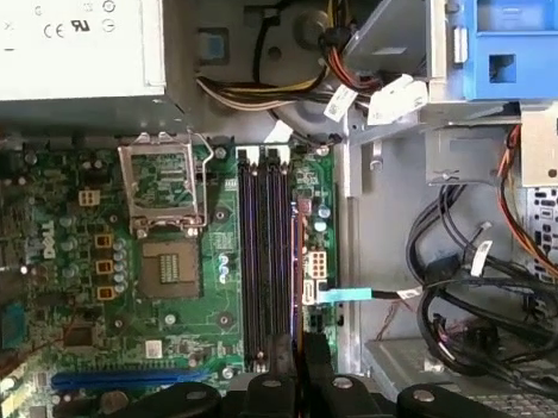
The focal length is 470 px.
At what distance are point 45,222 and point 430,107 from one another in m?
0.265

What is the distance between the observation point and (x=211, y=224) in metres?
0.333

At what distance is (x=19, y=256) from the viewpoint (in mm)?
324

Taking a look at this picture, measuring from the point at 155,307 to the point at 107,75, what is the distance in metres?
0.195

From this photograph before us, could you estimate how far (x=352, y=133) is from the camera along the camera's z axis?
0.340 meters

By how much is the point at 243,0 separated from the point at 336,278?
211 mm

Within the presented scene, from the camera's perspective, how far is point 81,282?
1.076 feet

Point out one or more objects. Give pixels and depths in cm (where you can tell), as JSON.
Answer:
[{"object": "ram", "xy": [295, 274]}, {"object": "CPU socket", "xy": [165, 261], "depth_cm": 33.0}]

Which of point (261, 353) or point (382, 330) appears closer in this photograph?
point (261, 353)

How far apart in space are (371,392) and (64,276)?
26.3 centimetres

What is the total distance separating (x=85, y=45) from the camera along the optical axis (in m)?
0.182

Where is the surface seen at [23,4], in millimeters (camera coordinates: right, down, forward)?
(-101, -81, 179)

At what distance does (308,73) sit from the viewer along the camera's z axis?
0.340m

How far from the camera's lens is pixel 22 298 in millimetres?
326

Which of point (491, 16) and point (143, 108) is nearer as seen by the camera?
point (491, 16)

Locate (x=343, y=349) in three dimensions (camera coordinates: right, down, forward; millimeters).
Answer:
(48, 105, 355)

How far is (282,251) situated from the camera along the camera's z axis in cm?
33.1

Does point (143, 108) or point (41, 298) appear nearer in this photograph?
point (143, 108)
